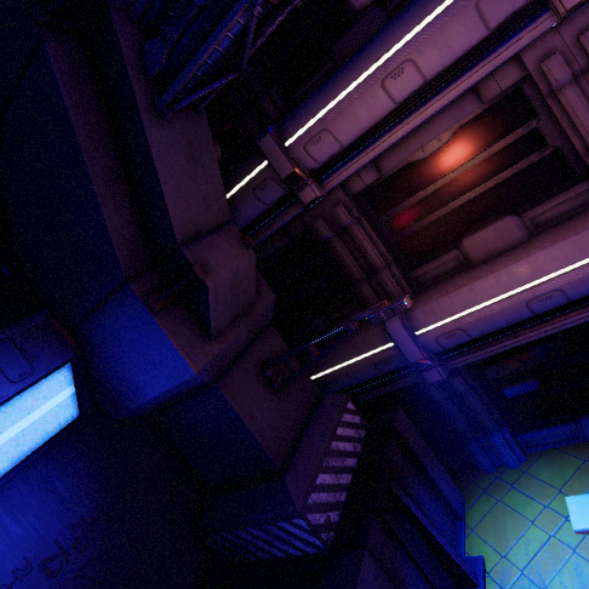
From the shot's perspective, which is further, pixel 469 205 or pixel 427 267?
pixel 427 267

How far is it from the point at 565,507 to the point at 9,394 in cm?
1015

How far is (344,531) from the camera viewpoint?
694 centimetres

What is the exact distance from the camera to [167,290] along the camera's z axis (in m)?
6.26

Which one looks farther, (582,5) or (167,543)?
(167,543)

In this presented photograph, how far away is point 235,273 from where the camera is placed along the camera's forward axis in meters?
6.92

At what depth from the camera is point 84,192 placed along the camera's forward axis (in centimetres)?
547

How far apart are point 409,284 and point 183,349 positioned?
515 cm

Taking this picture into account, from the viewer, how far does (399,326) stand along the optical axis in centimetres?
811

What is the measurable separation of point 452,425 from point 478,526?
2.06m

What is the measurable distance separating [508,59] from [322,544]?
8656mm

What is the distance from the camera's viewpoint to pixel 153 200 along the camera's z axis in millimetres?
5894

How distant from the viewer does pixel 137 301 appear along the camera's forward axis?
19.6 feet

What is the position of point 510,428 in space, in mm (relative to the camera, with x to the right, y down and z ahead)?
(5119, 3125, 9478)

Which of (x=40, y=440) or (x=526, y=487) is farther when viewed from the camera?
(x=526, y=487)

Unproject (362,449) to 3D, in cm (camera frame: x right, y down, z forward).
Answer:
(144, 322, 847)

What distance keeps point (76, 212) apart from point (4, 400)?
3.05 metres

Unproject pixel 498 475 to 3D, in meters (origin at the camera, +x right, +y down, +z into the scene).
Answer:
(4.78, 4.20, 9.47)

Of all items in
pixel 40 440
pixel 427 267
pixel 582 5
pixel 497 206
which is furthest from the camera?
pixel 427 267

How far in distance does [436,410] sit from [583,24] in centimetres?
839

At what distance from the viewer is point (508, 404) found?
9.34 m

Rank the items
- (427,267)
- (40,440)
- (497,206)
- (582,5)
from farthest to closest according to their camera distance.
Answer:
(427,267), (497,206), (40,440), (582,5)

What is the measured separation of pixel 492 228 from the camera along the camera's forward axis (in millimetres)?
7548
